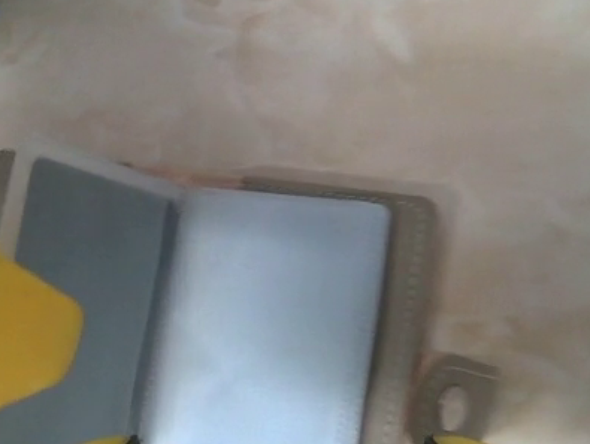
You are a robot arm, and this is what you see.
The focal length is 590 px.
The z-distance from the camera to the spot at pixel column 381, row 250 is 6.1 inches.
The camera is separated from the spot at pixel column 262, row 53 by 7.4 inches.
Relative to the spot at pixel column 20, row 374, the spot at pixel column 387, row 75 is further back by 2.8 inches.
As far as I can tell, the open holder near column 277, row 358 is 6.3 inches from the camera.
From the lens, the spot at pixel column 492, row 372 is about 5.9 inches away.
